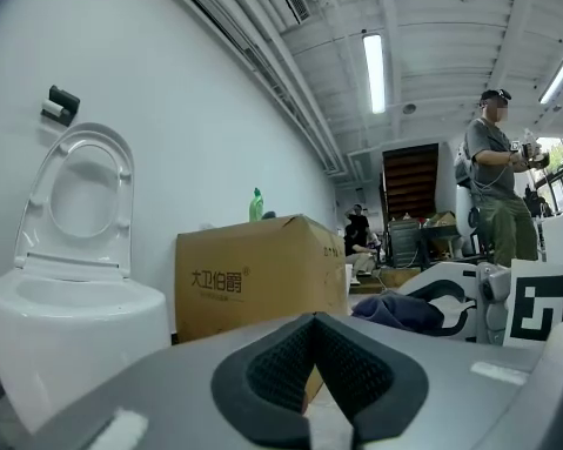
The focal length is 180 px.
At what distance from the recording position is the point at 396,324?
0.140m

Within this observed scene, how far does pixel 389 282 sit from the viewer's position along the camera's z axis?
2.457m

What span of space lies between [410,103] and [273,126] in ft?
6.321

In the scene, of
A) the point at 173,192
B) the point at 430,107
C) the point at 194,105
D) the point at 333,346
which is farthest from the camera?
the point at 430,107

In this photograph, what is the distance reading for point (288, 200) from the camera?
2.207 meters

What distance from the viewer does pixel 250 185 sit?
1618 millimetres

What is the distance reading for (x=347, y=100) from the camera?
2260 millimetres

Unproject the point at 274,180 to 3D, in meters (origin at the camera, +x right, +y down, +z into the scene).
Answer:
(-0.086, -0.499, 1.972)

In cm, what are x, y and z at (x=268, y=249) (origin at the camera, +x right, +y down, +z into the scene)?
(-4.5, 8.5, 61.3)

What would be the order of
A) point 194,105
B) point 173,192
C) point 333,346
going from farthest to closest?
point 194,105 > point 173,192 > point 333,346

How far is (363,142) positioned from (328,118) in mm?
965

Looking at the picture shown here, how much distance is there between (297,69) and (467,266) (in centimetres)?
231.2

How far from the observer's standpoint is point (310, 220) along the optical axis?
62.7cm

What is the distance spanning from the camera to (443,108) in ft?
6.264

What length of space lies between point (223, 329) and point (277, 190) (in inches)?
62.23

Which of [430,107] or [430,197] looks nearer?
[430,107]

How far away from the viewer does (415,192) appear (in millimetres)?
3524

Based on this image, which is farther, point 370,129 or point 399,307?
point 370,129

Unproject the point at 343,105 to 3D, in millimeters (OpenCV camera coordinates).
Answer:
(912, -1911, 2368)

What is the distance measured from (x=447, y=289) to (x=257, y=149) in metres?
1.871

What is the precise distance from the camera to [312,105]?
2046 millimetres

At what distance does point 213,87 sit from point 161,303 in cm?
166.2

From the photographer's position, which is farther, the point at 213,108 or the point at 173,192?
the point at 213,108
